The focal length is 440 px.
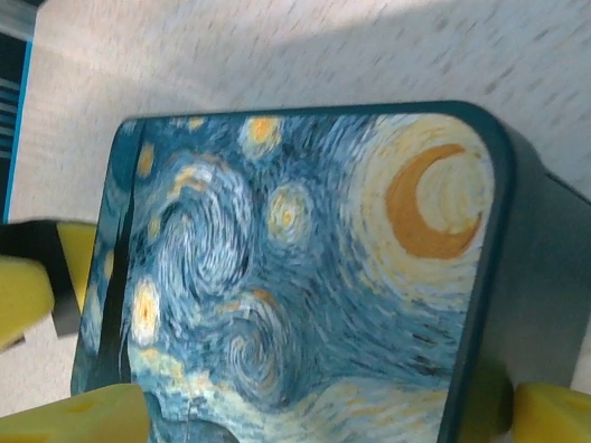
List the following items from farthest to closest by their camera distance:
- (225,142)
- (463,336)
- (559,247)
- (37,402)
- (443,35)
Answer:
(37,402) → (443,35) → (225,142) → (559,247) → (463,336)

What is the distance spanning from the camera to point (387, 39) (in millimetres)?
189

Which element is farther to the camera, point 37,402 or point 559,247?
point 37,402

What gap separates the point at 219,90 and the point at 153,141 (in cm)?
13.1

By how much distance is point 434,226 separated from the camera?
77 millimetres

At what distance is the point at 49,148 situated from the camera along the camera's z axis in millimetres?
540

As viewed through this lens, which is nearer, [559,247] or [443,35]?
[559,247]

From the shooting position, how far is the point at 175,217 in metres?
0.142

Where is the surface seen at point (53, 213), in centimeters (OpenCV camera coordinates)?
(-26.8, -0.9, 49.8)

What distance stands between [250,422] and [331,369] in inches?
1.17

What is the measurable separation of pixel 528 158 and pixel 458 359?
0.037 m

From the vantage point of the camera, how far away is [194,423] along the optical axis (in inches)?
4.72

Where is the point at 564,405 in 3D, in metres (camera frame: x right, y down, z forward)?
(0.048, 0.033, 0.074)

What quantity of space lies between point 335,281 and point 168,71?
294 mm

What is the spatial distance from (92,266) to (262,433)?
0.121 metres

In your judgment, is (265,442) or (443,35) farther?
(443,35)

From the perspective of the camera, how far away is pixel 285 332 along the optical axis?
99 millimetres

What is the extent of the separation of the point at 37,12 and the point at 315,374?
2.549ft

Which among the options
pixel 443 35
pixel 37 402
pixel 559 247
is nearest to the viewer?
pixel 559 247

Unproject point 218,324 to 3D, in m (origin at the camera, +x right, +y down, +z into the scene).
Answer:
(-0.021, 0.028, 0.118)

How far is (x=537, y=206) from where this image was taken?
0.260 ft

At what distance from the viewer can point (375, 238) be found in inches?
3.37

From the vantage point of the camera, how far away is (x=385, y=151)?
87 mm
